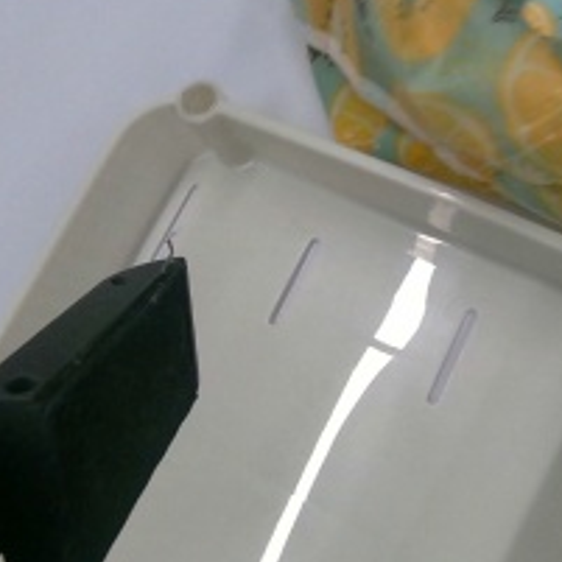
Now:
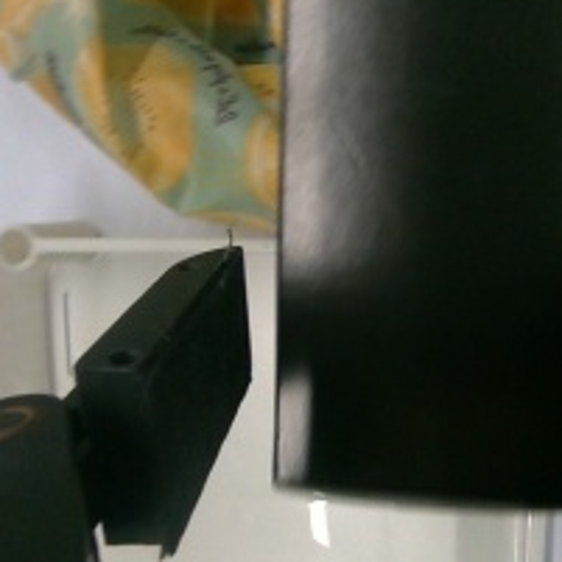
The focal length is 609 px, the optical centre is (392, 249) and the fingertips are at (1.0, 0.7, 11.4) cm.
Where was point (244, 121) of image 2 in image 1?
[518, 28]
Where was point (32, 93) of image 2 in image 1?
[295, 3]
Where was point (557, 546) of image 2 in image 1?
out of view
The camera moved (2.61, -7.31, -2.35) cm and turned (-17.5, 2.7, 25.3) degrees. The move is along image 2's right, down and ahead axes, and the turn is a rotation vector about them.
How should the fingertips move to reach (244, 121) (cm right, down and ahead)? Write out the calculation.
Match in image 1: (518, 28)
Lens distortion: small
Without the rotation = (518, 28) rotated by (17.5, -2.7, -25.3) degrees = (339, -245)
Parallax in y = -245 − 121 = -366 px
Pixels from centre = -245 − 249 = -494 px
Depth = (focal length × move down − pixels from centre × move ahead) ÷ parallax = (609 × (-7.31) − (-494) × (-2.35)) ÷ (-366) = (-4451.79 − 1160.9) ÷ (-366) = -5612.69 ÷ (-366) = 15.3 cm
Right of the camera = (x − centre x) × depth ÷ focal length = (244 − 392) × 15.3 ÷ 609 = -3.7 cm
Down from the camera = (y − centre y) × depth ÷ focal length = (121 − 249) × 15.3 ÷ 609 = -3.2 cm
From the fingertips = (right, down, depth) − fingertips = (-3.7, -3.2, 15.3) − (1.0, 0.7, 11.4) = (-4.7, -3.9, 3.9) cm
Between the fingers? no
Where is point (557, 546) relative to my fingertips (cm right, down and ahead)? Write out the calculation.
Match in image 1: out of view, so can't triangulate
Estimated depth ≈ 23.5 cm
Right of the camera = (x − centre x) × depth ÷ focal length = (557 − 392) × 23.5 ÷ 609 = 6.4 cm
Down from the camera = (y − centre y) × depth ÷ focal length = (546 − 249) × 23.5 ÷ 609 = 11.5 cm
From the fingertips = (right, down, depth) − fingertips = (6.4, 11.5, 23.5) − (1.0, 0.7, 11.4) = (5.4, 10.8, 12.1) cm
Between the fingers? no
